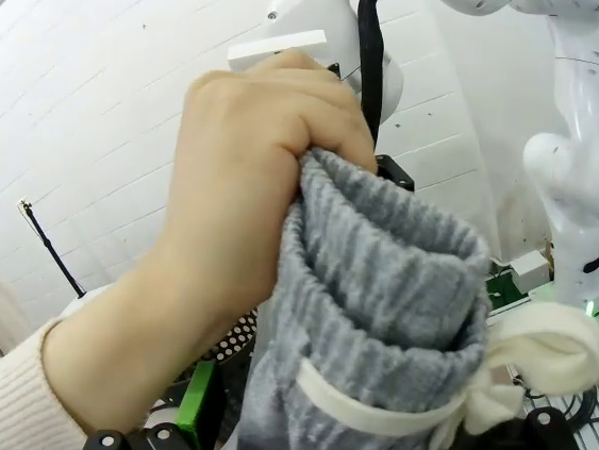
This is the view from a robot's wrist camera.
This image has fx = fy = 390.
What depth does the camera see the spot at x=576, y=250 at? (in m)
0.57
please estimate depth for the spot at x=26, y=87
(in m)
1.60
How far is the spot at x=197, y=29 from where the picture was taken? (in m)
1.53
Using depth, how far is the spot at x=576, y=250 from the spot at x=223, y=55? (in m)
1.53
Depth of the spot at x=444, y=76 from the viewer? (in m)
1.48
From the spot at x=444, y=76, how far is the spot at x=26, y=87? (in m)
2.07
